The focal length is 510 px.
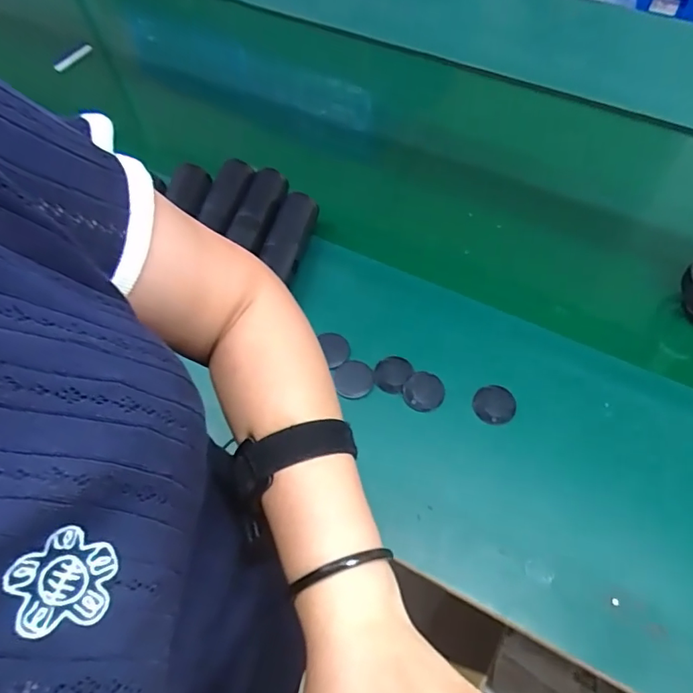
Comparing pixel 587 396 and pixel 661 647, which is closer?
pixel 661 647

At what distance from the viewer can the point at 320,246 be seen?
2.564ft

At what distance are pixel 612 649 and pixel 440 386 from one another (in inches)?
12.49

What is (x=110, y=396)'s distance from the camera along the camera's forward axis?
0.21 metres

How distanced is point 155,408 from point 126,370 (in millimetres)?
19

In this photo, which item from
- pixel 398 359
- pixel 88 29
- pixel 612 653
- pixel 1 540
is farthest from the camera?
pixel 88 29

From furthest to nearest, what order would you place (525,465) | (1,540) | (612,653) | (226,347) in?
1. (525,465)
2. (612,653)
3. (226,347)
4. (1,540)

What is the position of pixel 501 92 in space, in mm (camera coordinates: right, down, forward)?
(305, -499, 984)

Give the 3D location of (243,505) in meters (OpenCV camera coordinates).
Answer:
(-0.062, 0.096, 0.317)

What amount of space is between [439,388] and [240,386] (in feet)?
1.22

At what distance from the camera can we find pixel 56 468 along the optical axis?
0.609 ft

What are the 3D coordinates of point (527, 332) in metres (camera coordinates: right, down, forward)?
(0.239, -0.019, 0.664)

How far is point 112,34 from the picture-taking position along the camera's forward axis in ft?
4.72

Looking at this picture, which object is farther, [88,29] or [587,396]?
[88,29]

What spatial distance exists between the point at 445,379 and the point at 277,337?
1.187 feet

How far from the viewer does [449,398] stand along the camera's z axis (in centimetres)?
63.1

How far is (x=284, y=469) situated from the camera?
0.30 m

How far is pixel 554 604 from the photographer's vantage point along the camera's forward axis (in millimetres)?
516

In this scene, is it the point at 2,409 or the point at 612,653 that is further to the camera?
the point at 612,653

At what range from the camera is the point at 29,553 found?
17.9cm

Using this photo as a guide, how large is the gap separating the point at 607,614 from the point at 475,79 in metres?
0.92

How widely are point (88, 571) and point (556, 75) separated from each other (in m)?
1.40

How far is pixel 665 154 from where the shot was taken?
968mm
